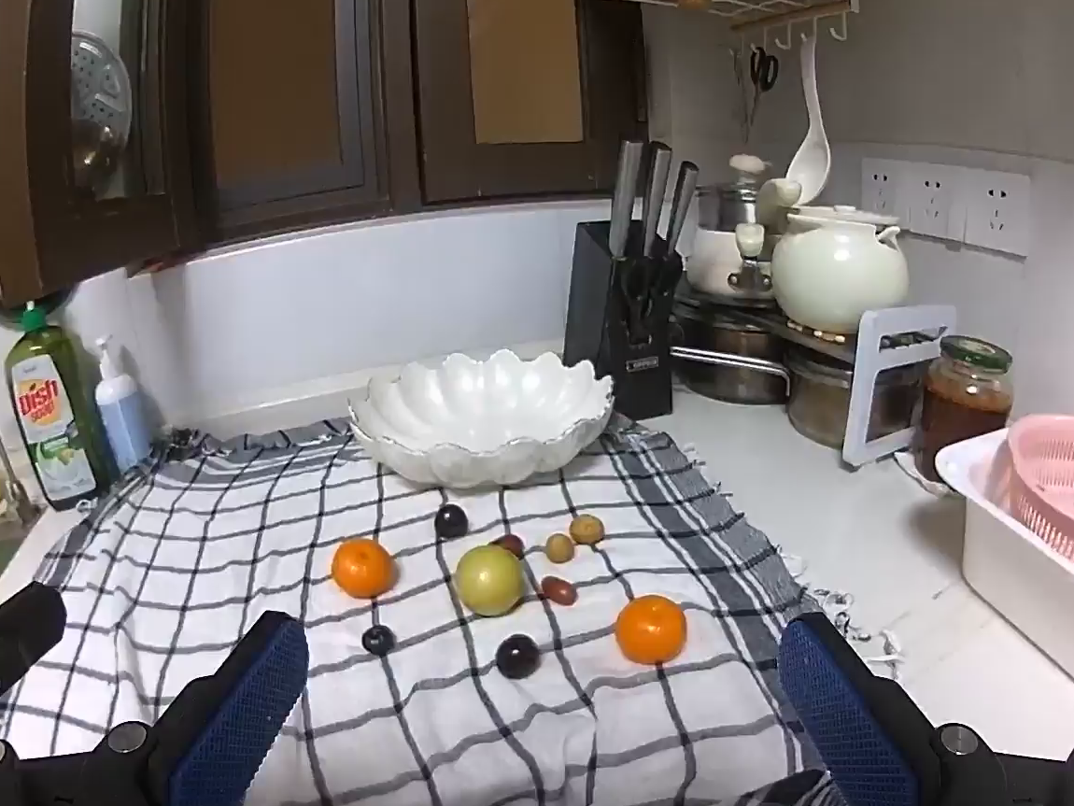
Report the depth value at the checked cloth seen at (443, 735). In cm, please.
29.3
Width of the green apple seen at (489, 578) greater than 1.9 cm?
Yes.
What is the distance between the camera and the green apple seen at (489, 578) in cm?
37.5
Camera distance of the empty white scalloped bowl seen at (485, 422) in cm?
68.0
